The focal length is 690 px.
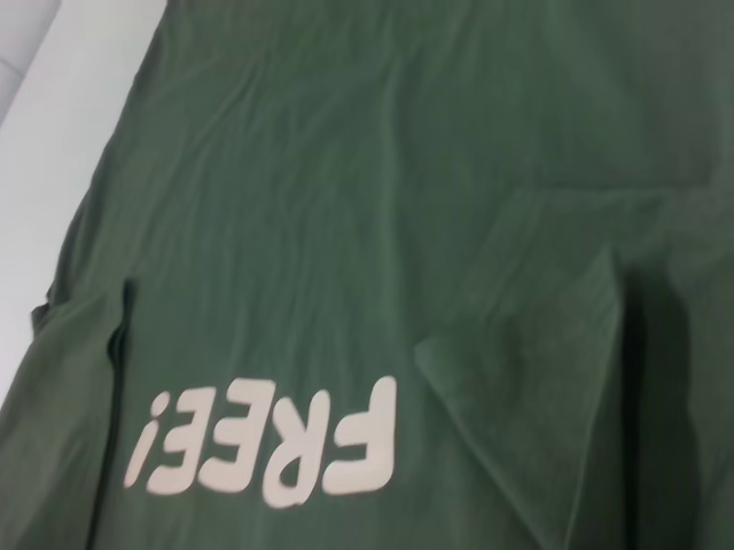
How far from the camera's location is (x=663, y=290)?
0.766 feet

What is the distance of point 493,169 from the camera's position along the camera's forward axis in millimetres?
311

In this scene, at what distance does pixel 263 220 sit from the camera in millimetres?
406

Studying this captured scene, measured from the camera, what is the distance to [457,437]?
0.850 feet

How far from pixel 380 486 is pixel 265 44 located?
1.173ft

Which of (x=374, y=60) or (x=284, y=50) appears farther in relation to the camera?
(x=284, y=50)

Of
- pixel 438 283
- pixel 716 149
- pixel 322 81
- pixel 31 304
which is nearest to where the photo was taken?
pixel 716 149

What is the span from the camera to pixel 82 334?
466mm

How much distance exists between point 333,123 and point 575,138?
16.5 centimetres

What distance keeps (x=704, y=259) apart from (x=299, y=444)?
182 millimetres

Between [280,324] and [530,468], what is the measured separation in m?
0.160

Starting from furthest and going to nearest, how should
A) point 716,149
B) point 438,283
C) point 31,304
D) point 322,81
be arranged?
point 31,304 > point 322,81 > point 438,283 > point 716,149

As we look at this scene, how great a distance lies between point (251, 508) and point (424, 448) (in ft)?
0.311

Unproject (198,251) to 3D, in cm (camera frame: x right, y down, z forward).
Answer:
(-10.9, -1.7, 43.4)

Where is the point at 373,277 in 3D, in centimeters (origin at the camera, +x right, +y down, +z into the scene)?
(0.0, 0.0, 32.7)

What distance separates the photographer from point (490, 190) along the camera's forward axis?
30.6 cm

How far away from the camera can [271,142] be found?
442 millimetres

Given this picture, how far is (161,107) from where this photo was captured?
56.9cm

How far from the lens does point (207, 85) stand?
53.9 cm

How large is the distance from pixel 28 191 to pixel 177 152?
0.834 ft

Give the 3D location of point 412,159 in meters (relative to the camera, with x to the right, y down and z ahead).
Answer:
(0.019, -0.060, 0.349)

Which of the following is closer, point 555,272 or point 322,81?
point 555,272

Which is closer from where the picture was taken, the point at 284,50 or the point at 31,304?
the point at 284,50
